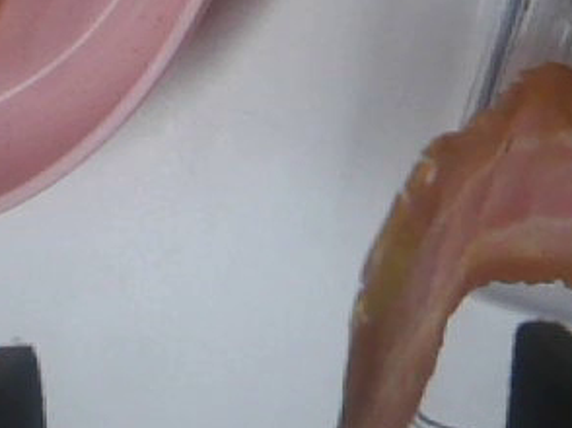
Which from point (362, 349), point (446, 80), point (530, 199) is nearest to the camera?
point (362, 349)

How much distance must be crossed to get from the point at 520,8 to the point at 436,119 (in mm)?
28

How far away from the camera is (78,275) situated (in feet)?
0.771

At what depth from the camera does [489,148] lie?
0.135 metres

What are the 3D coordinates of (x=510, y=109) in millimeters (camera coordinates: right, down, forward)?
(36, -17, 155)

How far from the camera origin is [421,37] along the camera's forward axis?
7.88 inches

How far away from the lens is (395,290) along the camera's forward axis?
0.114 metres

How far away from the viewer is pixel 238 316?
23.0 cm

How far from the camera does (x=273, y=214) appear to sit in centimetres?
22.0

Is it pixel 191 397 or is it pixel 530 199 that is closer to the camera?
pixel 530 199

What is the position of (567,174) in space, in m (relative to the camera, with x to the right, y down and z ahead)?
(0.053, -0.008, 0.186)

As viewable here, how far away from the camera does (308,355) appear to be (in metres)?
0.230

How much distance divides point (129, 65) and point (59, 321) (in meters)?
0.081

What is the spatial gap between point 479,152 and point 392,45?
78 millimetres

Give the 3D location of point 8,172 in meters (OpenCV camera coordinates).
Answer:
(-0.057, -0.009, 0.200)

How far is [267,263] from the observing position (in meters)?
0.224

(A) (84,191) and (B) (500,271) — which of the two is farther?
(A) (84,191)

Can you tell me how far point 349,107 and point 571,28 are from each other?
48mm

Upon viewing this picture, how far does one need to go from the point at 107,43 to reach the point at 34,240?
60 mm

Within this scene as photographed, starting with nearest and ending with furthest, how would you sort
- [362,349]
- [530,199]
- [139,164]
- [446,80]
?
[362,349]
[530,199]
[446,80]
[139,164]

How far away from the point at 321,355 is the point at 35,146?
0.082 meters

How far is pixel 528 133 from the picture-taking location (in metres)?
0.169

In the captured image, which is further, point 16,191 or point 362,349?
point 16,191
